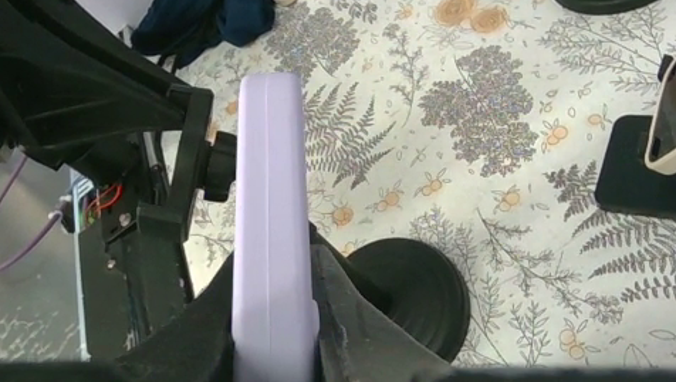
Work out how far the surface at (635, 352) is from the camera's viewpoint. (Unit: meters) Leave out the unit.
0.358

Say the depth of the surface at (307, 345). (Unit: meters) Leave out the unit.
0.089

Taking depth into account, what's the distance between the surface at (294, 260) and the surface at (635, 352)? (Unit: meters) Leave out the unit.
0.324

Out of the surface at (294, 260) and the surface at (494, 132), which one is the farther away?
surface at (494, 132)

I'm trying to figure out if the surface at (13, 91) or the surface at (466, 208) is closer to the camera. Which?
surface at (13, 91)

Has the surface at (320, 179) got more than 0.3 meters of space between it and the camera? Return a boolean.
true

